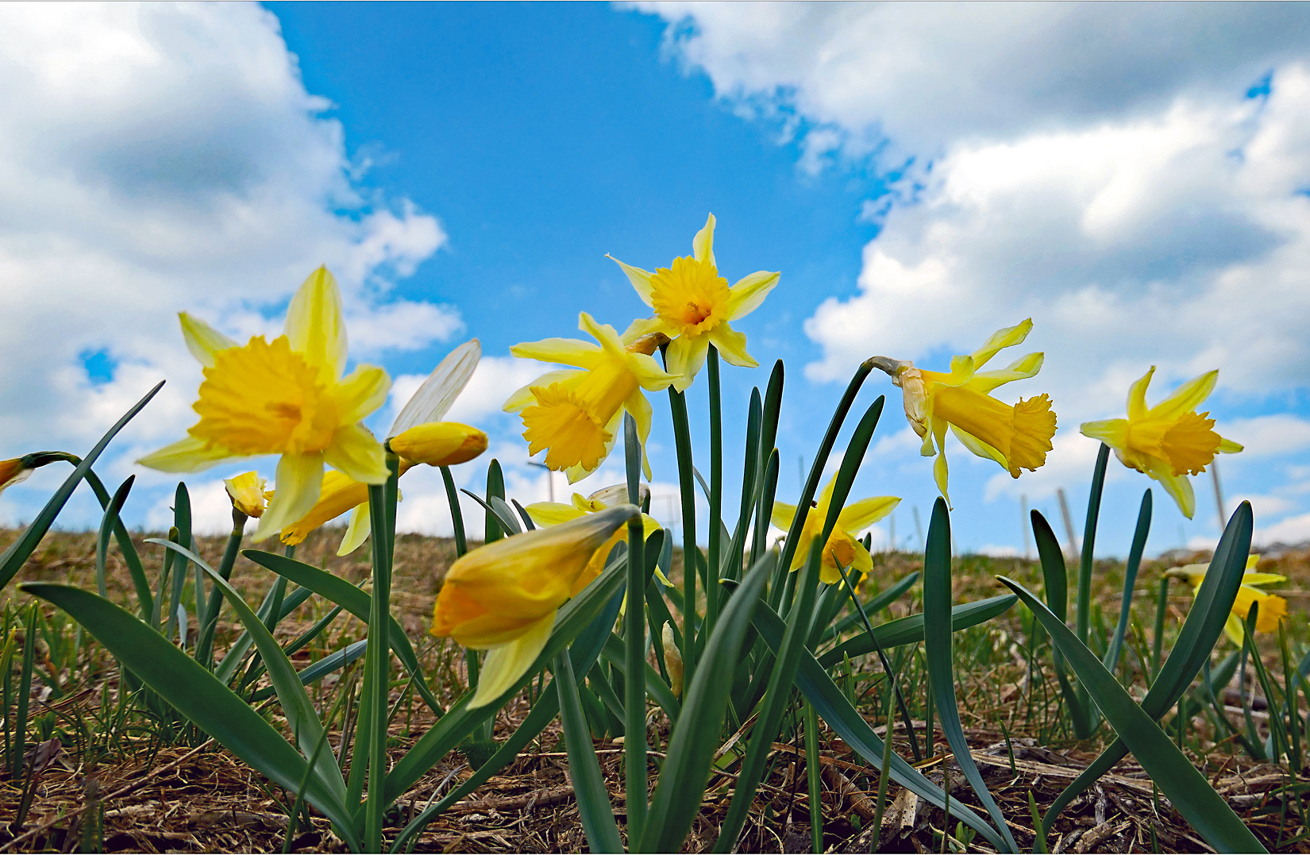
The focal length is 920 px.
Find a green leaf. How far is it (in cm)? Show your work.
Position in the image: (945, 656)
Edge pixels: (937, 499), (1007, 850)
Size in pixels = √((1007 − 937)² + (850 − 499)²) = 358 px
True size ≈ 12.5 cm
Distance from the camera = focal length × true size ÷ size in pixels = 920 × 12.5 ÷ 358 = 32.1 cm
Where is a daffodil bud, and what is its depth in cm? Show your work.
Position in the image: (518, 593)
Edge pixels: (465, 645), (625, 504)
Size in pixels = √((625 − 465)² + (645 − 504)²) = 213 px
True size ≈ 5.4 cm
Distance from the camera = focal length × true size ÷ size in pixels = 920 × 5.4 ÷ 213 = 23.3 cm
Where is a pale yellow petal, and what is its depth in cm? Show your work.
Position in the image: (318, 324)
Edge pixels: (312, 272), (326, 380)
Size in pixels = √((326 − 312)² + (380 − 272)²) = 109 px
True size ≈ 3.1 cm
Distance from the camera = focal length × true size ÷ size in pixels = 920 × 3.1 ÷ 109 = 26.2 cm
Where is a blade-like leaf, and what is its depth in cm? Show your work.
Position in the image: (699, 723)
Edge pixels: (655, 851), (771, 552)
Size in pixels = √((771 − 655)² + (851 − 552)²) = 321 px
True size ≈ 7.9 cm
Distance from the camera = focal length × true size ÷ size in pixels = 920 × 7.9 ÷ 321 = 22.6 cm
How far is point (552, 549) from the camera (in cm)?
23.4
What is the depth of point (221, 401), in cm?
25.3
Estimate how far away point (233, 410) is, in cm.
25.4
